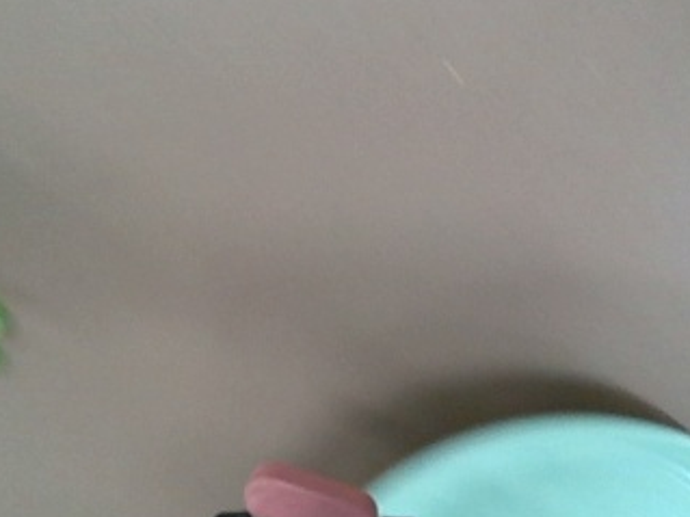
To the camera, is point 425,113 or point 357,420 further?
point 357,420

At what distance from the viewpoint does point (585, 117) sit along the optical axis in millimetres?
264

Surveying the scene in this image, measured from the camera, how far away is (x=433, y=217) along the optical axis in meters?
0.27

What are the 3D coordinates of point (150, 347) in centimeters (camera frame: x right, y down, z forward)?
(-6.5, 3.0, 28.5)

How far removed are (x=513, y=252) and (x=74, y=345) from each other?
150mm

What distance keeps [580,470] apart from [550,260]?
0.07 meters

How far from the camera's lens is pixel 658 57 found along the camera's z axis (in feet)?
0.85

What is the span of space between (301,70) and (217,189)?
47 mm

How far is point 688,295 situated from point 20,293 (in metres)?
0.22

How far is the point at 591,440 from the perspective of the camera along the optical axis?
0.28 metres

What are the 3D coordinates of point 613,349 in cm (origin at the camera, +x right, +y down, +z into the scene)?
(9.1, 3.1, 28.2)

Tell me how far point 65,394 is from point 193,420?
0.146 feet

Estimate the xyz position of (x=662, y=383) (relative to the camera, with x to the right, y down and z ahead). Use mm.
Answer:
(110, 43, 284)

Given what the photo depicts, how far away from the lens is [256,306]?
0.921 ft

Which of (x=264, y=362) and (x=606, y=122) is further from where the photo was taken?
(x=264, y=362)

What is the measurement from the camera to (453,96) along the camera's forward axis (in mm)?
263

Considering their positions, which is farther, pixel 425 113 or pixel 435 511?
pixel 435 511

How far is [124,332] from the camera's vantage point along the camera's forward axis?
28.4 cm

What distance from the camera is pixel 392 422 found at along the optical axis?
290 millimetres

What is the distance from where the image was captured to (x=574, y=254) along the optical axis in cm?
27.4
